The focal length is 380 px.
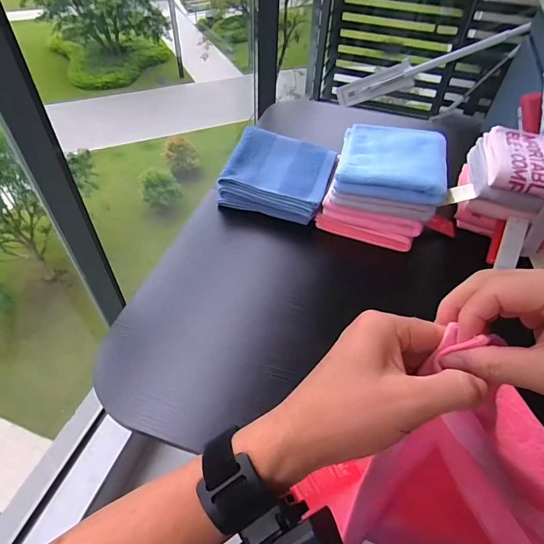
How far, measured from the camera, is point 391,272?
75.2 cm

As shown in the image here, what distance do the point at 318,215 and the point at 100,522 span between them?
0.536m

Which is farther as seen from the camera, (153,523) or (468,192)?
(468,192)

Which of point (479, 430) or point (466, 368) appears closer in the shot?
point (466, 368)

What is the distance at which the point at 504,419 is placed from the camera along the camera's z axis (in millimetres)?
443

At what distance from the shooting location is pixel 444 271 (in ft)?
2.294

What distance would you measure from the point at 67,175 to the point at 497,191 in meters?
0.650

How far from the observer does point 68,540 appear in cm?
22.1

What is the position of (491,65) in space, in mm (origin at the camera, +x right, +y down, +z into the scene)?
(1068, -1007, 1848)

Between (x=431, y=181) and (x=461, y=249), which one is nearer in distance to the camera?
(x=431, y=181)

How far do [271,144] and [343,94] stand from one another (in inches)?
68.28

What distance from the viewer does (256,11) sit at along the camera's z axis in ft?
4.125

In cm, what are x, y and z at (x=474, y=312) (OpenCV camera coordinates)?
(13.4, 2.7, 25.1)

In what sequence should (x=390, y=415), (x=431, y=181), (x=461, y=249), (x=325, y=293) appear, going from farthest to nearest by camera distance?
(x=325, y=293), (x=461, y=249), (x=431, y=181), (x=390, y=415)

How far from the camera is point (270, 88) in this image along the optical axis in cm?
138.6

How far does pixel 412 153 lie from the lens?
0.607 m

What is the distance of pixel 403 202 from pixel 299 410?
456 mm

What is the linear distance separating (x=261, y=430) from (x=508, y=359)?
16.1 cm

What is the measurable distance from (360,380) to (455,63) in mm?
2365

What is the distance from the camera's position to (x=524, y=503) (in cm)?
34.3

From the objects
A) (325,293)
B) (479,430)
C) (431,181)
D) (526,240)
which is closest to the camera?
(479,430)

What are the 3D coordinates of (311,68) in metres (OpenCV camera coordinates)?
(0.227, -1.173, 2.184)

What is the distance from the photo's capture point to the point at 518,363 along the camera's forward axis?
0.235 metres
